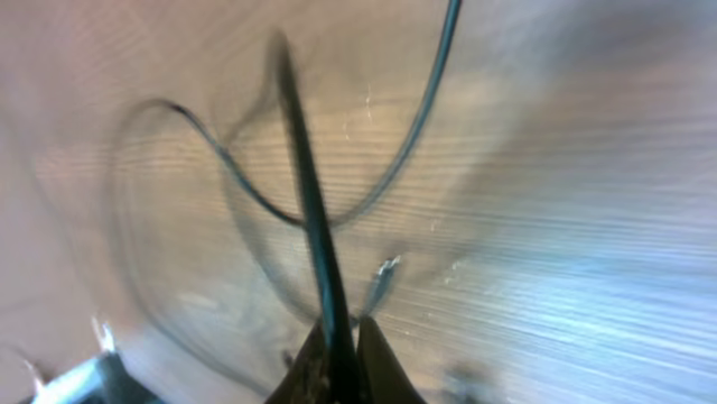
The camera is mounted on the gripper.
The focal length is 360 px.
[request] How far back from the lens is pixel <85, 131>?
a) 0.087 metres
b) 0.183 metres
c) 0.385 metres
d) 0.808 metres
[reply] c)
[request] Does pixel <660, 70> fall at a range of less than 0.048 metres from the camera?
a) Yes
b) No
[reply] b)
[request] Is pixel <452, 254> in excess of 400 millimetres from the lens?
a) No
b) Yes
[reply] a)
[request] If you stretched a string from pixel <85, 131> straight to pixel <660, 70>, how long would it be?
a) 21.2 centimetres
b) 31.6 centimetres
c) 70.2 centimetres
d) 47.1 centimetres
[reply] d)
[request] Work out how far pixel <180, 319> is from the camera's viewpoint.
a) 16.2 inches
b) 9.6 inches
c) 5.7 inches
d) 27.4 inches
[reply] a)
